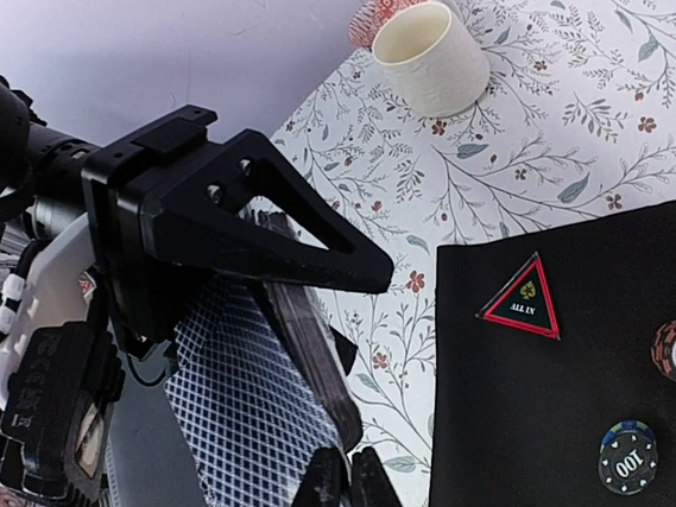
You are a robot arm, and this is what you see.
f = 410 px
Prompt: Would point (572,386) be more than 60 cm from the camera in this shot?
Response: No

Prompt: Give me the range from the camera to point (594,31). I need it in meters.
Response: 0.309 m

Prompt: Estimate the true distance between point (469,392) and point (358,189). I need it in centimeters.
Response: 24.7 cm

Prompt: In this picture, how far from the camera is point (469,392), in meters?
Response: 0.283 m

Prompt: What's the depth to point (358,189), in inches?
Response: 17.3 in

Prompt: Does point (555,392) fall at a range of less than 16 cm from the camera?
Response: No

